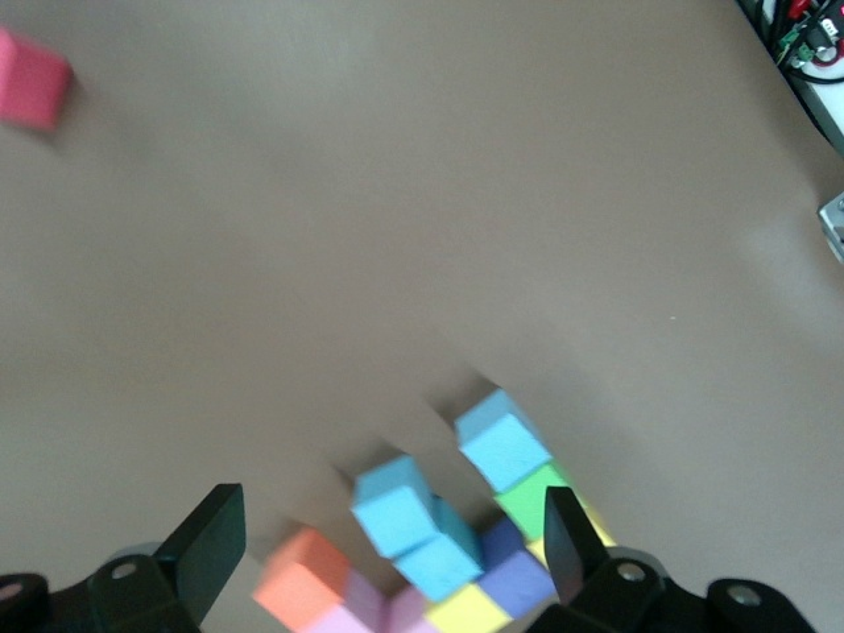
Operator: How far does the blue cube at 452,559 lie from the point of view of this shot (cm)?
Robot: roughly 49.8 cm
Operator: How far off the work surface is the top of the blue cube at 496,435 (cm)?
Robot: roughly 6.0 cm
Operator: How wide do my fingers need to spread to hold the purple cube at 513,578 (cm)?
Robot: roughly 5.9 cm
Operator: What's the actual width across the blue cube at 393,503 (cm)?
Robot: roughly 7.7 cm
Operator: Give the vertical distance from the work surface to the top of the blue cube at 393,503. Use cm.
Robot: roughly 5.8 cm
